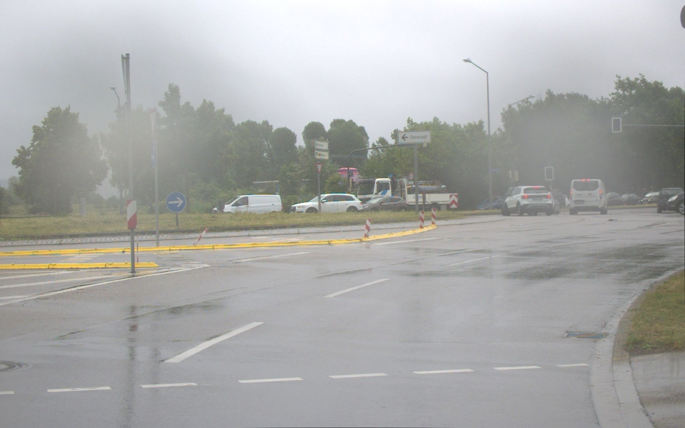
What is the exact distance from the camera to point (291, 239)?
102ft

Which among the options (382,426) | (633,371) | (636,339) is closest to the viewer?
(382,426)

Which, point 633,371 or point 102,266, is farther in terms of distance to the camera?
point 102,266

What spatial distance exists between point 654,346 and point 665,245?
2628 millimetres

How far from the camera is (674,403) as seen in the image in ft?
28.1

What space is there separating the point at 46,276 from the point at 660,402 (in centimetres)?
1361

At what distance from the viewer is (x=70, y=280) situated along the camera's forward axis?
18.9 meters

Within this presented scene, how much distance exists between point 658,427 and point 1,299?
10.7 m

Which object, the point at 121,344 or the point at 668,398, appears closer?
the point at 668,398

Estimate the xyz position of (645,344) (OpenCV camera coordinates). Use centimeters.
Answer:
(277, 121, 1109)

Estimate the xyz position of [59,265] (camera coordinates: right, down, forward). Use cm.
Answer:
(-503, 99, 2186)

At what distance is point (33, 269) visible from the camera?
2175cm

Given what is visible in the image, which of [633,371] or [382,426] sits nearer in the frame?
[382,426]

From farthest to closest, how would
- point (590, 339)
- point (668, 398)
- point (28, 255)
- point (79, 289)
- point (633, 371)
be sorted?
point (28, 255), point (79, 289), point (590, 339), point (633, 371), point (668, 398)

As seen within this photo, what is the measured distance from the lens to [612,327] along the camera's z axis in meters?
13.1

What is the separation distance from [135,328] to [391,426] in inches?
540

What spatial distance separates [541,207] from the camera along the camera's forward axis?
6285 centimetres

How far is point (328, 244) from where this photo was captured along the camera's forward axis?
29.0m

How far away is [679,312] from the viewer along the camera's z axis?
1330 centimetres

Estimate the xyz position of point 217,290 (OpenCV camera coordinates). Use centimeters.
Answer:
(-171, 113, 1711)

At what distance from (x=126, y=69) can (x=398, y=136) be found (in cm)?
2555

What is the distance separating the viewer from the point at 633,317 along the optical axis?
12.9 m

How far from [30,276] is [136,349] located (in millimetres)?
2205
